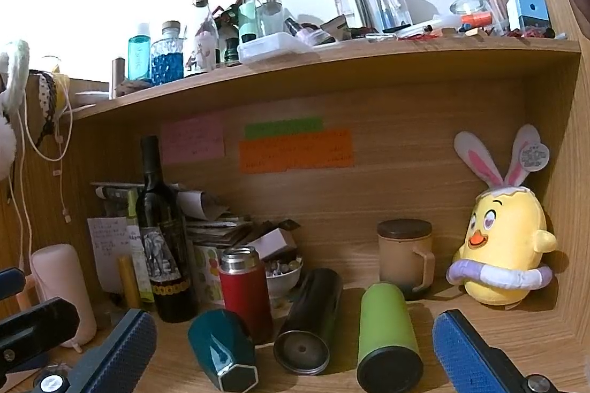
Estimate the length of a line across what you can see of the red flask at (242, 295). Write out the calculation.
True span ≈ 6.0 cm
Opposite edges: (223, 299), (268, 292)
Span in the image = √((268 − 223)² + (299 − 292)²) = 46 px
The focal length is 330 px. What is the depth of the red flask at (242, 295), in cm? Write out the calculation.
Distance from the camera = focal length × true span / span in the image = 330 × 6.0 / 46 = 43.0 cm
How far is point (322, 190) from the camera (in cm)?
58.8
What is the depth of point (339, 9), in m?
0.467
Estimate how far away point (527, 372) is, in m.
0.270
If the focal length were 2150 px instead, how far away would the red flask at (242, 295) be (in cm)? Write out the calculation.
Distance from the camera = focal length × true span / span in the image = 2150 × 6.0 / 46 = 280.4 cm
